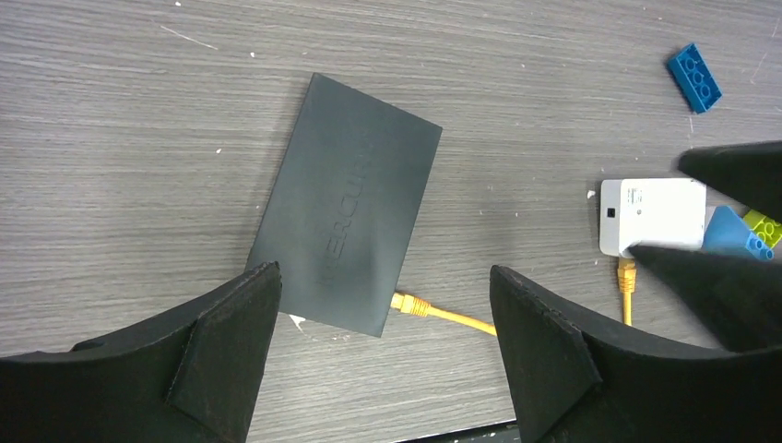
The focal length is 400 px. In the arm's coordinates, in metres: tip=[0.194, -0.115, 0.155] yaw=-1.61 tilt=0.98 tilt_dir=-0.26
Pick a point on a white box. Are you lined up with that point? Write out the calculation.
White box: pixel (653, 208)
Where the gripper would land if lowered straight down: (329, 263)
Offset right in the picture ≈ 0.283 m
Offset up in the picture ≈ 0.047 m
Picture right, in the arm's axes = (cos(yaw), sin(yaw)) = (cos(-1.61), sin(-1.61)) = (-0.039, -0.999)
Picture up, in the arm's axes = (-sin(yaw), cos(yaw)) = (0.999, -0.039)
Move = offset right × picture right + offset up × picture up = 0.283 × (-0.039, -0.999) + 0.047 × (0.999, -0.039) = (0.036, -0.285) m
Goal = tip + move = (0.194, -0.115) + (0.036, -0.285) = (0.230, -0.400) m
Length of the move = √(0.036² + (-0.285)²) = 0.287 m
Lined up (within 0.02 m)? 0.287 ≥ 0.02, so no
